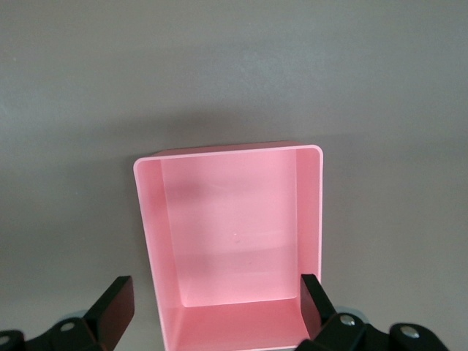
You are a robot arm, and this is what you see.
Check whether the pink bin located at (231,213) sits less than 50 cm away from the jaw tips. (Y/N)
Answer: Y.
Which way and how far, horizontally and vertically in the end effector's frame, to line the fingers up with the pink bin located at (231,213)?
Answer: 0.7 cm right / 4.0 cm down.
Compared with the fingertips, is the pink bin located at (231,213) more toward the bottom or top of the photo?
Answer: Top.
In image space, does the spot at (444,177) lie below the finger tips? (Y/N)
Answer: N.
